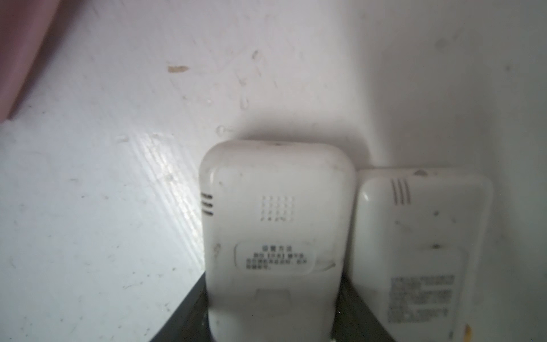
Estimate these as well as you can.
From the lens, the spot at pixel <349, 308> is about 3 in away.
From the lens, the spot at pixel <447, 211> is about 3 in away.
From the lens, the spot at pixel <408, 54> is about 3 in away.
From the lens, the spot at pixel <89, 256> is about 4 in away.
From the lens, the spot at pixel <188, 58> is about 3 in away.
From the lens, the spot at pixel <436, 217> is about 3 in away.
